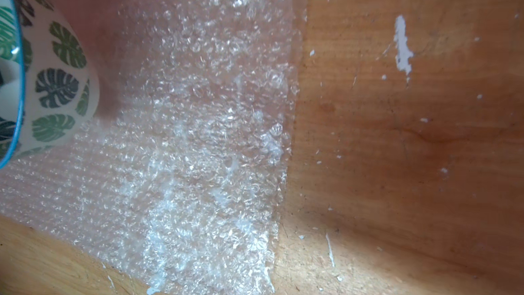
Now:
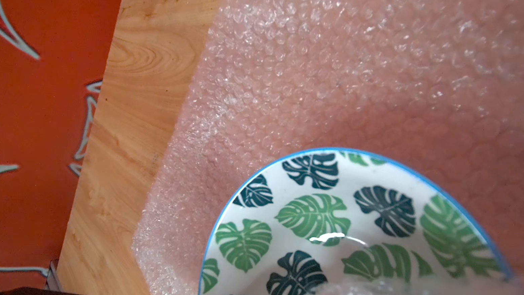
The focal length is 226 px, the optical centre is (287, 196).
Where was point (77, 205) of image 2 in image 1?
out of view
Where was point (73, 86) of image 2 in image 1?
out of view
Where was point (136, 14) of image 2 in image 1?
out of view
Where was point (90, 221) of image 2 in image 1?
out of view
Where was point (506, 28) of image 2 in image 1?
out of view
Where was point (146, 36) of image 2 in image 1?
out of view
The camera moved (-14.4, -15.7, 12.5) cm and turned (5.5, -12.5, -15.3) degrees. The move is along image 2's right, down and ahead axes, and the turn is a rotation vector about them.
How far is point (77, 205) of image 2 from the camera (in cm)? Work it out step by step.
Same point in image 1: out of view, so can't triangulate
Depth by eye ≈ 39.6 cm
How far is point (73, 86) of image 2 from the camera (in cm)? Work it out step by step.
Same point in image 1: out of view, so can't triangulate
Depth by eye ≈ 38.6 cm
